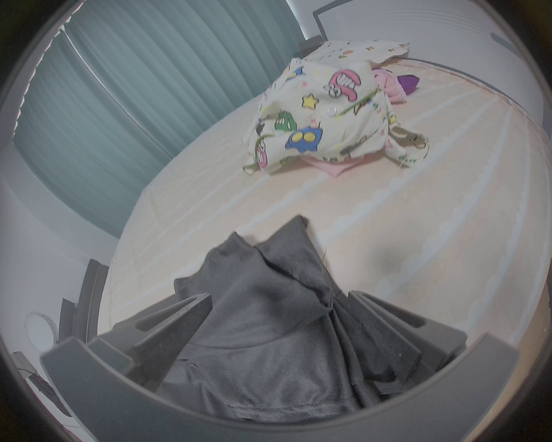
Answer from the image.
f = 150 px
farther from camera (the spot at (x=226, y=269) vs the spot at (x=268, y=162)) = The spot at (x=268, y=162).
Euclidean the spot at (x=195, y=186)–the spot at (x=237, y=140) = 199 mm.
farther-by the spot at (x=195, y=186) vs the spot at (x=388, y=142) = 247 mm.
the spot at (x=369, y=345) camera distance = 84 mm.
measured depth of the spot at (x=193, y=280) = 179 mm.
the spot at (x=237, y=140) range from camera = 439 mm.
